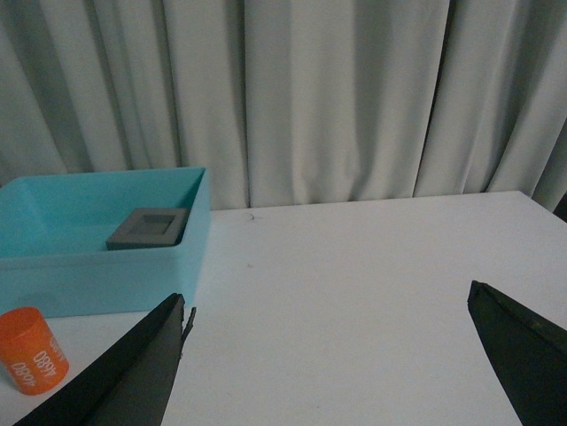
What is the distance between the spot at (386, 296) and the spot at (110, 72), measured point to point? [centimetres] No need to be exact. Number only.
53
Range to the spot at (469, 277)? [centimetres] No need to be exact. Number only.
50
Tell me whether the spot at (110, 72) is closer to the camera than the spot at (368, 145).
yes
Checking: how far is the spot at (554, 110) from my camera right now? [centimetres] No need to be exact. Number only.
60
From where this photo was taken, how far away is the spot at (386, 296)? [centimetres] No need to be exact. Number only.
48
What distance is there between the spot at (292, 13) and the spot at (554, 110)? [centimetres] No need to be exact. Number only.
48
